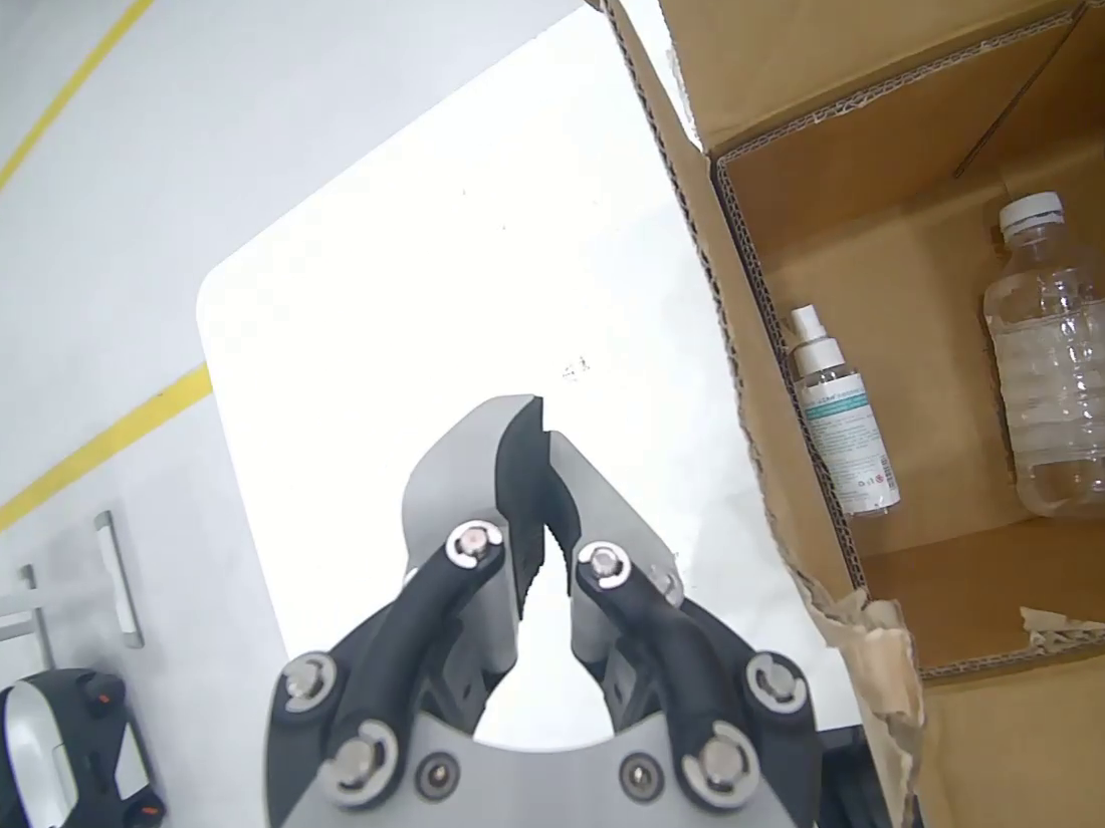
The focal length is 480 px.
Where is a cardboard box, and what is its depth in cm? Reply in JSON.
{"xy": [886, 74], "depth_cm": 18.1}
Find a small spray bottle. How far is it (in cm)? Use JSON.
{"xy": [837, 412], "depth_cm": 29.4}
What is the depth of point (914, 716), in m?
0.09
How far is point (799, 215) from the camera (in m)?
0.28
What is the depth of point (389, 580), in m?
0.47
